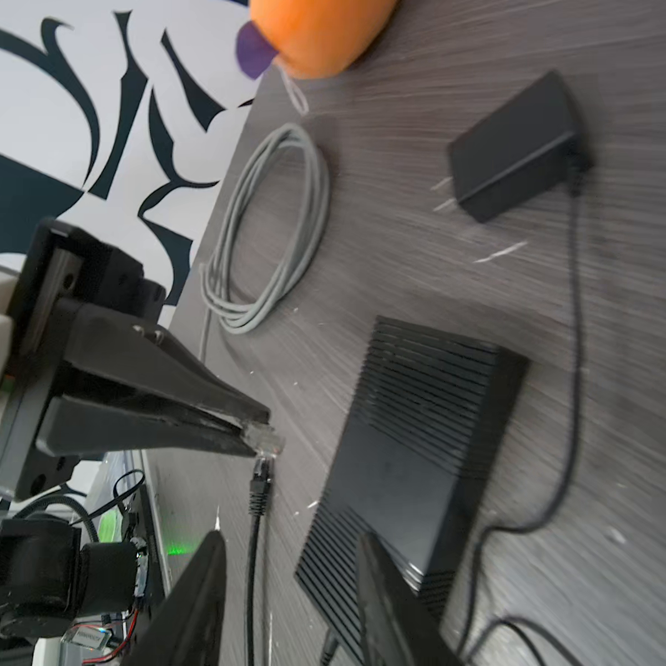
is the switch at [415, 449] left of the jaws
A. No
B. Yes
A
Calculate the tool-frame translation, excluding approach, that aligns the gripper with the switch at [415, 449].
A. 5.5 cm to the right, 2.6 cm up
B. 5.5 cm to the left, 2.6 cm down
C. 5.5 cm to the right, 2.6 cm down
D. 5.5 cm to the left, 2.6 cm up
C
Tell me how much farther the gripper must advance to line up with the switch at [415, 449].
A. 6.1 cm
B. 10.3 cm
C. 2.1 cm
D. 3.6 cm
A
